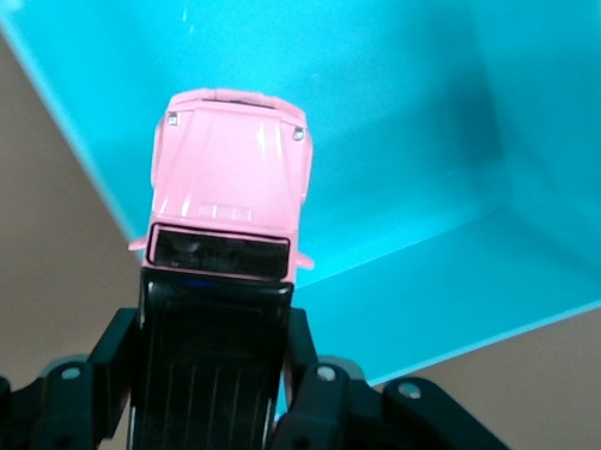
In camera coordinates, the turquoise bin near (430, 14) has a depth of 28 cm.
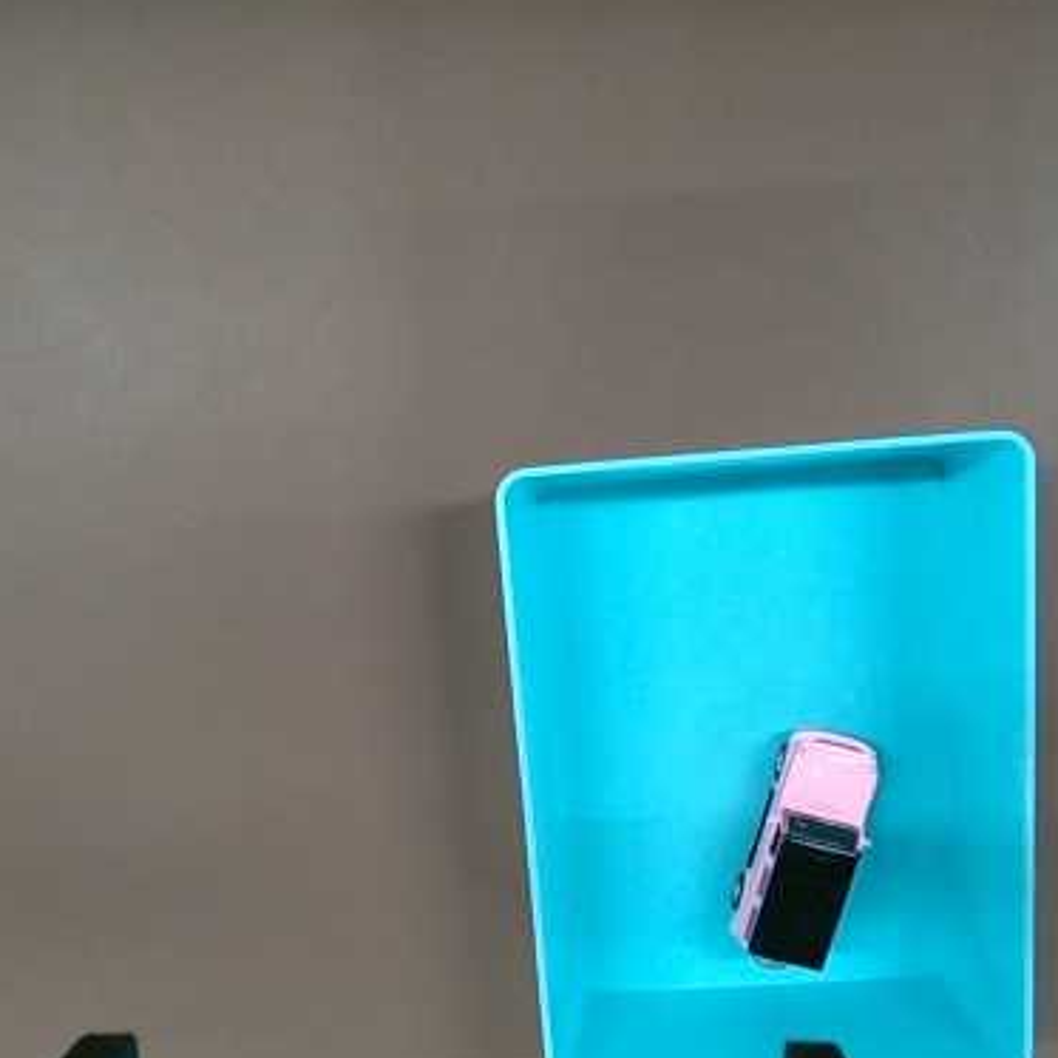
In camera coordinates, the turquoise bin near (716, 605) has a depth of 60 cm.
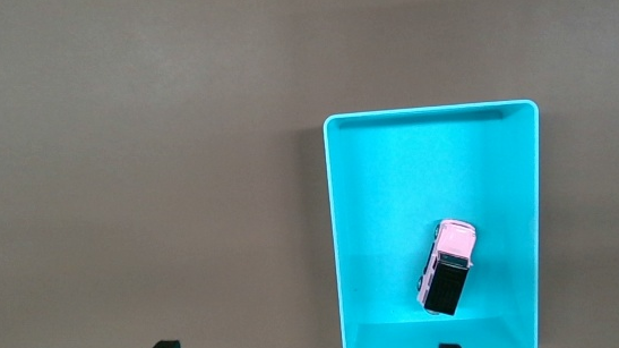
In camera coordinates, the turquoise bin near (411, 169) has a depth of 60 cm.
